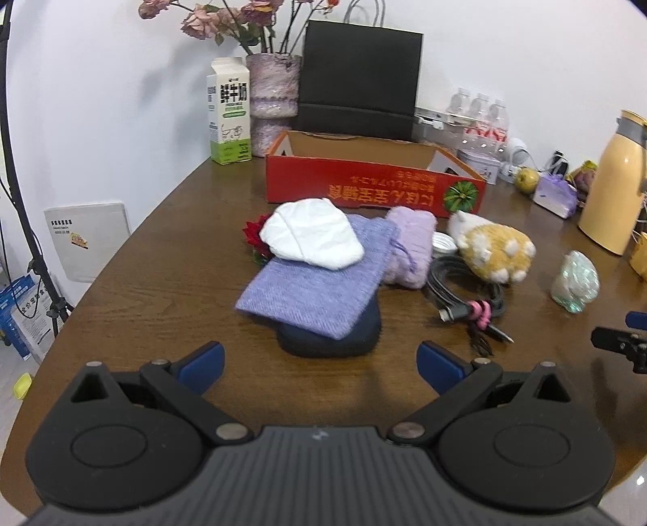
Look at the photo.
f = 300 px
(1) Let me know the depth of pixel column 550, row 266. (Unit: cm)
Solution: 34.6 centimeters.
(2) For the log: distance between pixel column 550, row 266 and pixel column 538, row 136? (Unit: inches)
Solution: Around 25.4 inches.
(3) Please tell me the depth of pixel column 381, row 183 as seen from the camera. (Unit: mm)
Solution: Close to 400 millimeters.
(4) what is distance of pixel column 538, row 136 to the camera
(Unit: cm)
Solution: 69.6 centimeters.
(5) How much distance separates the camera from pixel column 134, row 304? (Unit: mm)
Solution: Approximately 237 millimeters.
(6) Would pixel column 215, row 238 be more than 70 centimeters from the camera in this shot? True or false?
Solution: False.
